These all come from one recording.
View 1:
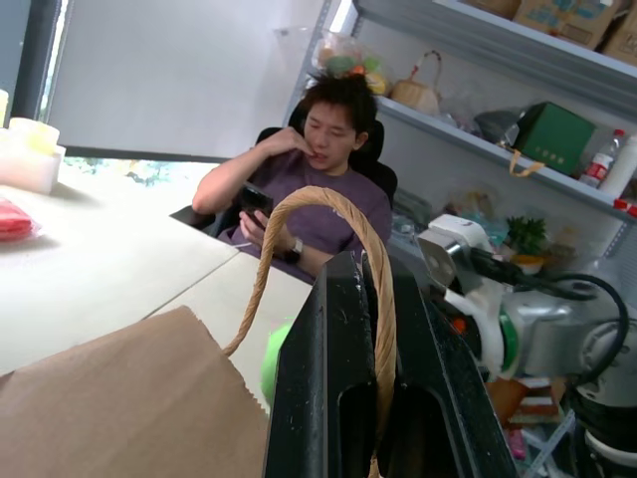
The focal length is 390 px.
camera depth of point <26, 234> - 18.0 in
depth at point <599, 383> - 11.6 in
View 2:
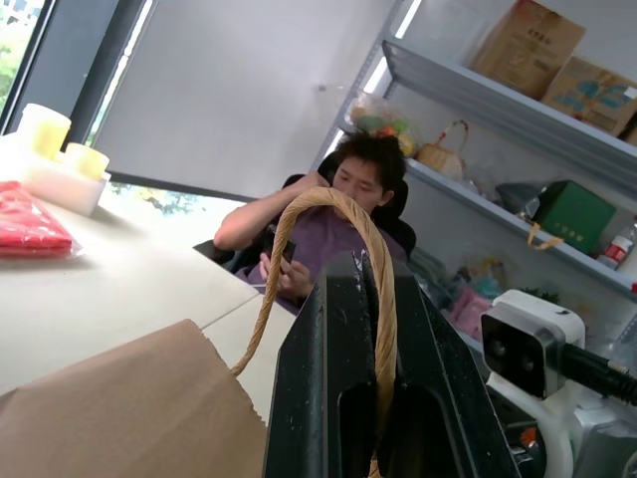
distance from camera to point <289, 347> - 2.7 in
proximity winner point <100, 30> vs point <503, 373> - Point <503, 373>
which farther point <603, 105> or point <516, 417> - Point <603, 105>
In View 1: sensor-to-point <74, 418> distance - 4.4 in
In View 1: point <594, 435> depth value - 12.1 in
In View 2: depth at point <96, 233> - 22.6 in
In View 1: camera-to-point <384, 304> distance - 2.6 in
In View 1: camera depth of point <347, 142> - 41.5 in
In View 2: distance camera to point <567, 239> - 53.7 in
